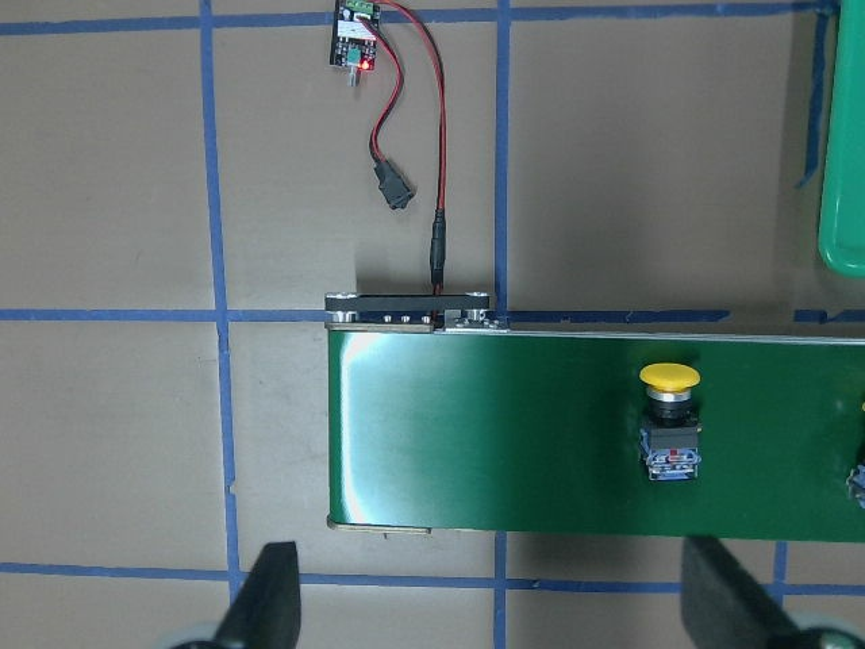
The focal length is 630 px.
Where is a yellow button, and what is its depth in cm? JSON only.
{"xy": [668, 377], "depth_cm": 43.6}
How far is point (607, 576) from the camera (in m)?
0.55
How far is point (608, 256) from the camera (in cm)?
51.3
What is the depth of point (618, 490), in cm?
46.2
